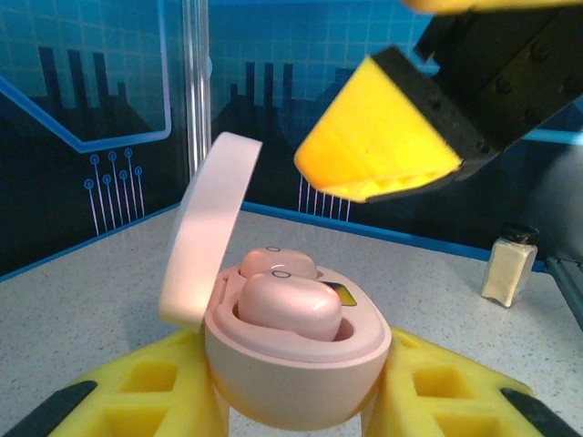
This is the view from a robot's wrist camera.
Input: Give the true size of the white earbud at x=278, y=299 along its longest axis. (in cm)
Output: About 2.0 cm.
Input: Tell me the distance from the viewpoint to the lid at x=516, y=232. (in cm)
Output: About 44.2 cm.
